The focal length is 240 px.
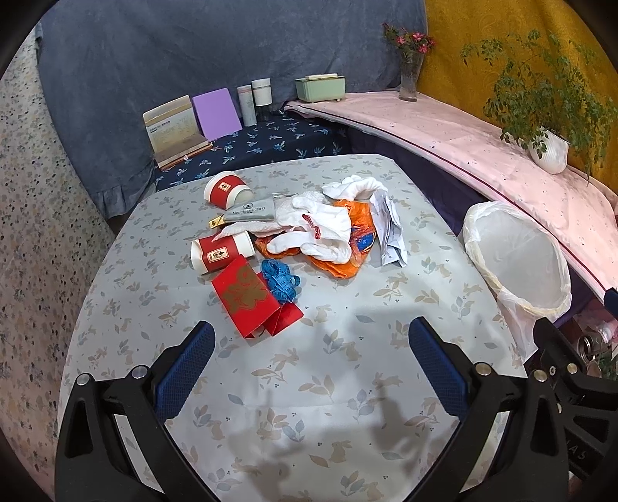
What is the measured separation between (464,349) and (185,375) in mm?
265

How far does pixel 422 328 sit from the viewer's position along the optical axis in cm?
9.6

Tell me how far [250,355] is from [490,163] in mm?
647

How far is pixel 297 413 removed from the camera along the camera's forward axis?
0.616 ft

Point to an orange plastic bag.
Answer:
[355, 247]

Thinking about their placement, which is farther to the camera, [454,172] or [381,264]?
[454,172]

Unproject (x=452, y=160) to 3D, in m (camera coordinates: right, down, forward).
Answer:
(0.330, -0.211, 0.451)

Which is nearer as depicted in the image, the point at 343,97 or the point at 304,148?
the point at 304,148

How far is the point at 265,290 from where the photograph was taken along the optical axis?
24.0 cm

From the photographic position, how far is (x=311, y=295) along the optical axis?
28.3cm

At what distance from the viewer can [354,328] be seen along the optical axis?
24.8 centimetres

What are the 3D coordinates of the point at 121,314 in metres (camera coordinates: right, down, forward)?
(-0.292, 0.099, 0.272)

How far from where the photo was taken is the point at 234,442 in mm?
165

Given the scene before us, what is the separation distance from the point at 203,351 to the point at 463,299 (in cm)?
28.8

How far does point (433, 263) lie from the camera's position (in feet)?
0.964

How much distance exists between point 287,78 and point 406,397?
1.168 meters

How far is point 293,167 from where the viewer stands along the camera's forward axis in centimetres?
51.5

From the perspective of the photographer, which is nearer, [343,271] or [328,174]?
[343,271]
